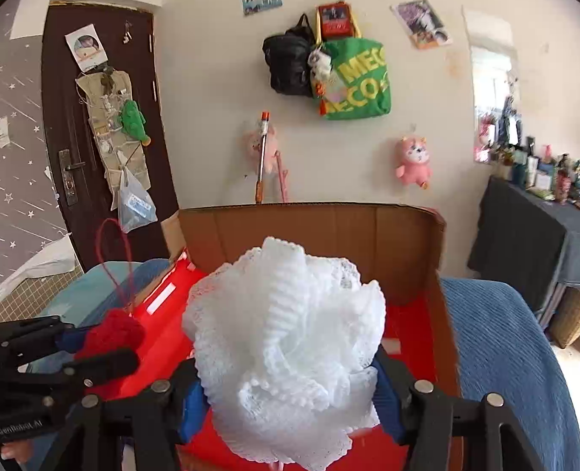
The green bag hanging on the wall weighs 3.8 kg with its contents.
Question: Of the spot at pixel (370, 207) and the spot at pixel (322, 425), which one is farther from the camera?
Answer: The spot at pixel (370, 207).

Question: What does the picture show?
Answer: A robot's black gripper holds a crumpled white textured item in front of an open brown box with red inside, in a room with a dark door and bags and plush toys hanging on the wall.

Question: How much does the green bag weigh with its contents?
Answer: 3.8 kg

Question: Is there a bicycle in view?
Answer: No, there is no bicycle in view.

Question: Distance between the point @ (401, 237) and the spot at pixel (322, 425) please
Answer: 24.5 cm.

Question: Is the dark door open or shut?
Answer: The dark door appears to be shut.

